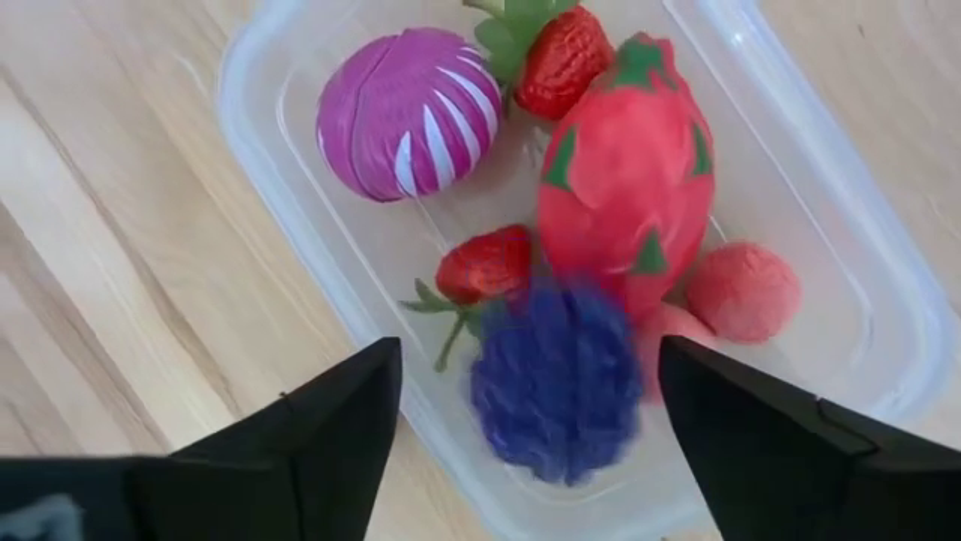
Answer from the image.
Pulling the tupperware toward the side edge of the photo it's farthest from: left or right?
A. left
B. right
A
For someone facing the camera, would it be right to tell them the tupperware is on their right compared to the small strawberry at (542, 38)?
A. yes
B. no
B
